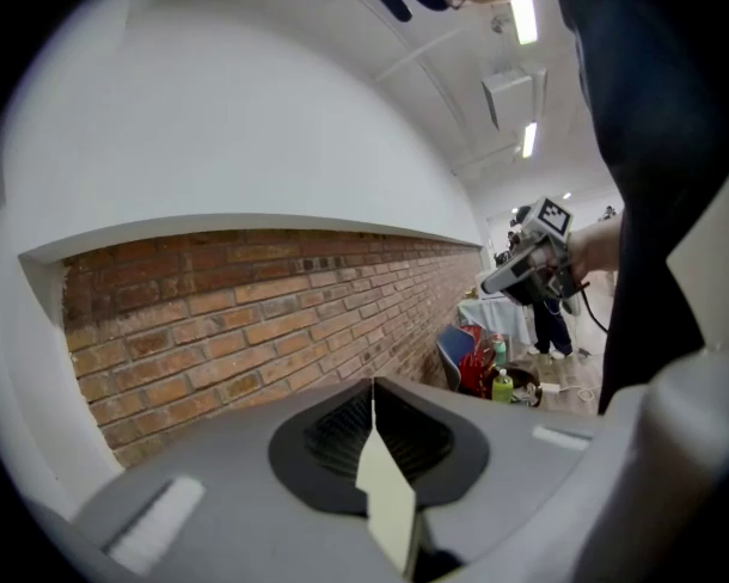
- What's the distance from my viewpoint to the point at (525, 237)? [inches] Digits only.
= 9.2
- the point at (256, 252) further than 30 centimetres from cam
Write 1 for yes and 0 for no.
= 1
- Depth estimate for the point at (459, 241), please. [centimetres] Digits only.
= 195.4
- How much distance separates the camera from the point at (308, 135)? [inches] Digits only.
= 19.0
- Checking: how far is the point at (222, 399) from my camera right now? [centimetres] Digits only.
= 34.4
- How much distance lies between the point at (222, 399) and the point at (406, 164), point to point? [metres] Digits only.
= 1.532
